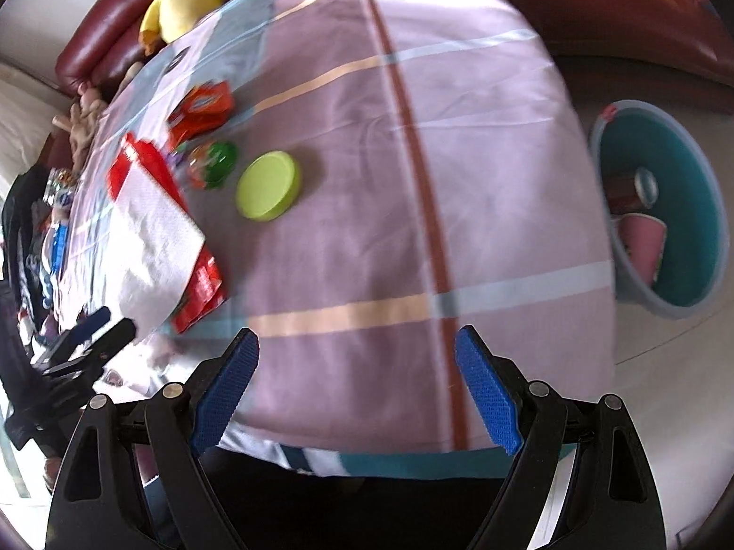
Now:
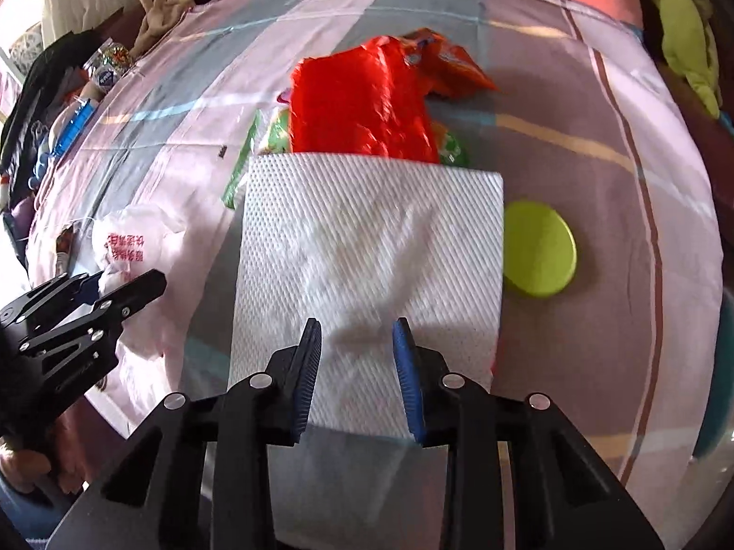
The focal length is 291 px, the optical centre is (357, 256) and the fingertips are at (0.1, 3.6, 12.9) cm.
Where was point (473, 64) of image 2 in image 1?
[224, 91]
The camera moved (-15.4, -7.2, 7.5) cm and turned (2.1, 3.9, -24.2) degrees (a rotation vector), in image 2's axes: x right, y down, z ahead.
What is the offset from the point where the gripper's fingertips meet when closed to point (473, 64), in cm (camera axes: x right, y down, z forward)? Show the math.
Same point in image 1: (224, 91)
Lens distortion: too large to triangulate
Depth: about 17.1 cm
Right of the camera: about 8.8 cm
Down from the camera: about -14.5 cm
Offset = (right, down, depth) - fingertips = (8.8, -14.5, 17.1) - (0.1, 3.6, 12.9) = (8.7, -18.1, 4.2) cm
Between the fingers? no
